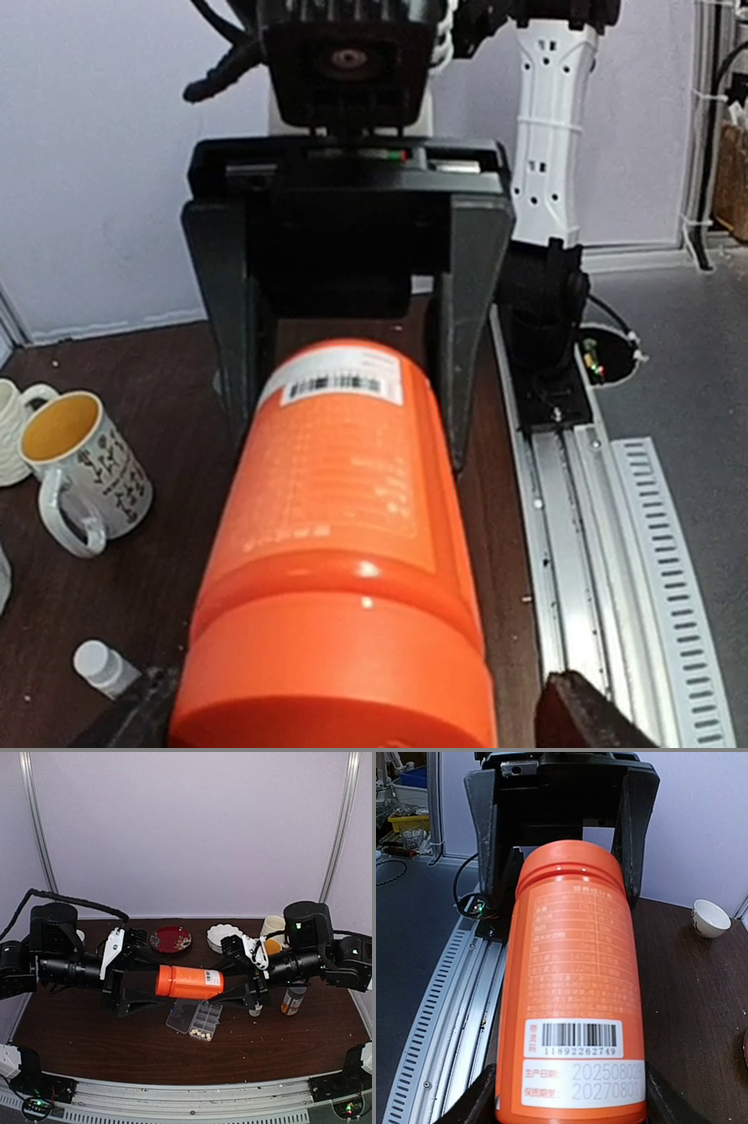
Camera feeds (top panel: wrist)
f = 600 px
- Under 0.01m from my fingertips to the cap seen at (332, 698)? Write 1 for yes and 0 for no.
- 0
